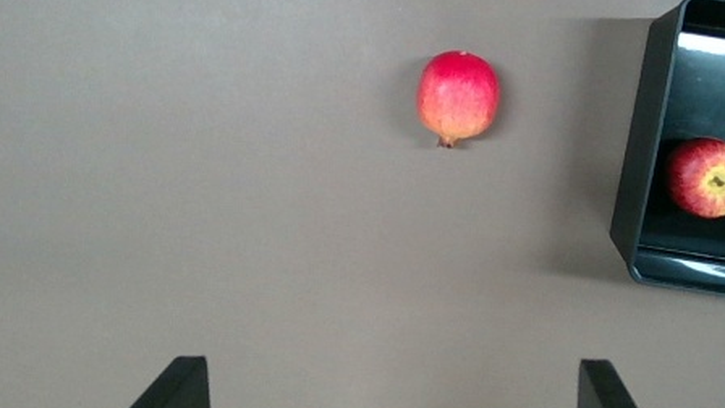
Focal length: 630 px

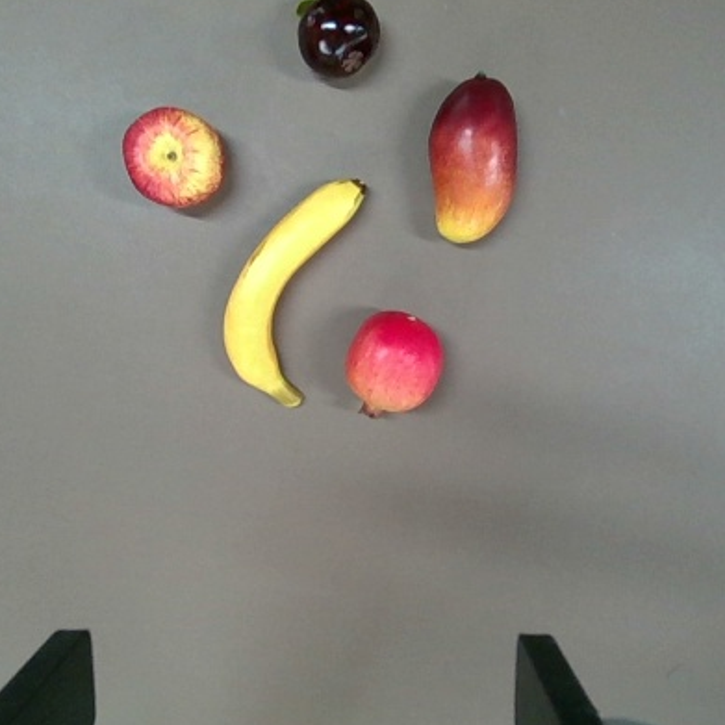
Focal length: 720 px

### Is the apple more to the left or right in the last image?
Left.

